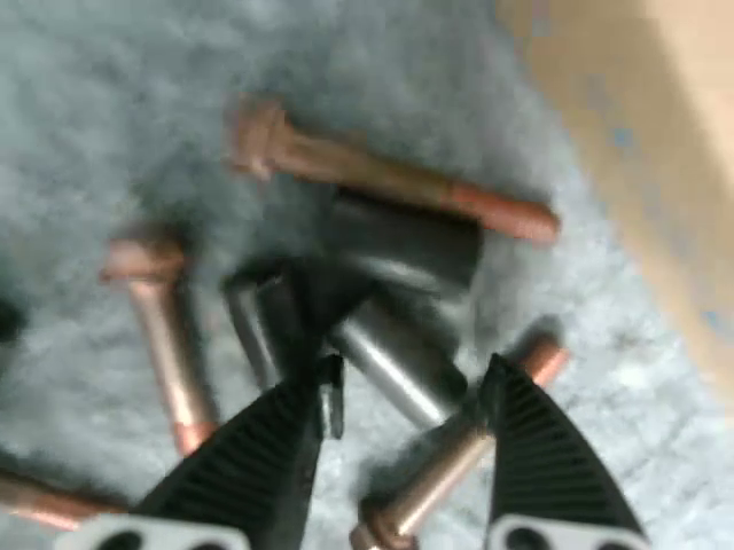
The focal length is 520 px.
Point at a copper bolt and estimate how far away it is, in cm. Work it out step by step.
Pixel: (268, 146)
Edges: (236, 128), (549, 242)
Span in pixels = √((549 − 236)² + (242 − 128)²) = 333 px
Real span ≈ 7.1 cm
Depth = focal length × real span / span in pixels = 520 × 7.1 / 333 = 11.1 cm
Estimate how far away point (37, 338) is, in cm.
12.5
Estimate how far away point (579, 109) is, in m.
0.112
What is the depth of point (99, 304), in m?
0.123
